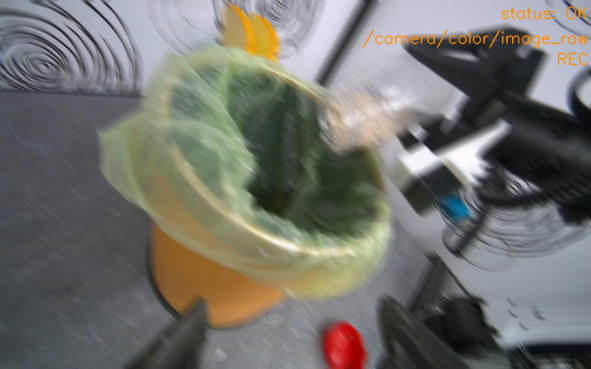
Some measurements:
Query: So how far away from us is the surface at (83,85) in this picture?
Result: 43.2 cm.
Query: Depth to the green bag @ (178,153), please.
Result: 11.8 cm.
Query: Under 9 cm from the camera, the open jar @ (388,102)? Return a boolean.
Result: False
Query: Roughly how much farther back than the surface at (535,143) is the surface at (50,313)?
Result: 6.7 cm.
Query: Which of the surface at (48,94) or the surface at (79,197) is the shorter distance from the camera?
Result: The surface at (79,197).
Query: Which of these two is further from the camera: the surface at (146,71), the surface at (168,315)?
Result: The surface at (146,71).
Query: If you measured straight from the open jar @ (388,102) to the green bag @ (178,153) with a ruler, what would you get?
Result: 18.9 cm.
